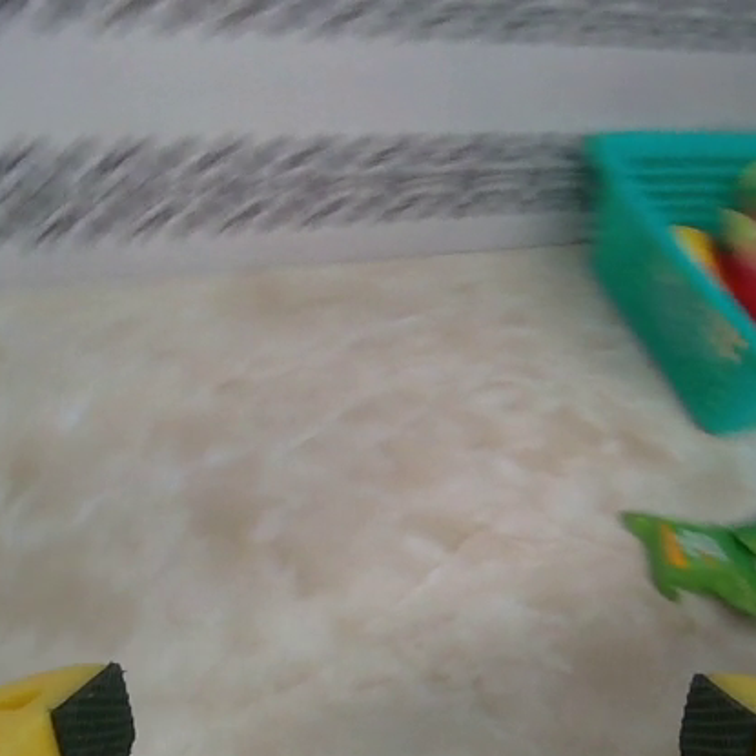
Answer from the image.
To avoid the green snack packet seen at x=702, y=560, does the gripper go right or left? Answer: left
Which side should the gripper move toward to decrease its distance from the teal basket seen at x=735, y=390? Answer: right
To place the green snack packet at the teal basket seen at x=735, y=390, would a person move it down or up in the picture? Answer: up
